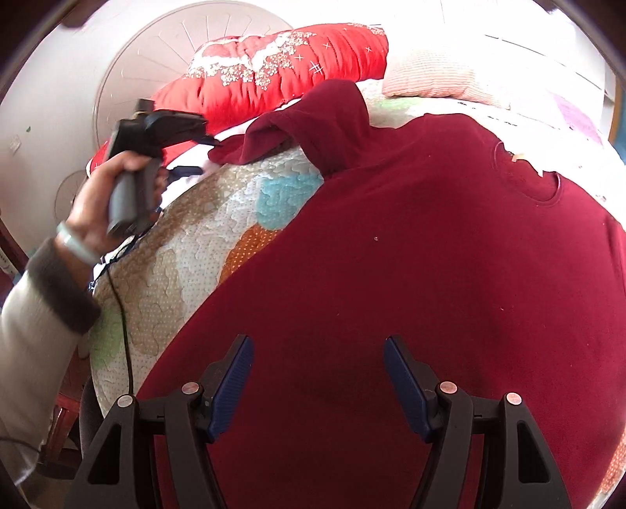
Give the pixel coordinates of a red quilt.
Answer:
(282, 63)

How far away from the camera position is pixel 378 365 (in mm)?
122

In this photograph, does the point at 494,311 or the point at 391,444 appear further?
the point at 494,311

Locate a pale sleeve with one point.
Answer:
[35, 324]

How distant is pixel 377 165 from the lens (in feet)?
0.708

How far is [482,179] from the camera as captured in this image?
0.179 meters

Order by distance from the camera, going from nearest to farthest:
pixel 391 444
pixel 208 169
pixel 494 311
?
pixel 391 444, pixel 494 311, pixel 208 169

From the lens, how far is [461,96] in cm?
30.7

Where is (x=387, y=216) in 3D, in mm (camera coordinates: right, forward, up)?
(56, 175, 47)

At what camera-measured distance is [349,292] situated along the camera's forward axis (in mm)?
149

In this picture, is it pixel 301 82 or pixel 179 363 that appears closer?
pixel 179 363

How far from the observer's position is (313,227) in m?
0.188

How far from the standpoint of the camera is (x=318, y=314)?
145 mm

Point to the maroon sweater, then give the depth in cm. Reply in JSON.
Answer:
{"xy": [411, 254], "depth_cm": 15.4}

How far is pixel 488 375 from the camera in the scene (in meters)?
0.101

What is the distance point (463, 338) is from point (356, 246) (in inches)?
3.68

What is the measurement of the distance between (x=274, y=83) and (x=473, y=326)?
0.540m

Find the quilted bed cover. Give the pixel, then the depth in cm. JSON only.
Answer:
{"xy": [187, 250], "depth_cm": 22.7}

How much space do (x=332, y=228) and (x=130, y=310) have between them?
22.2 cm

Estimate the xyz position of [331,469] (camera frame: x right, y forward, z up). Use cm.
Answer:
(0.9, 9.6, -9.9)

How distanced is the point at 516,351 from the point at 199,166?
0.481 meters
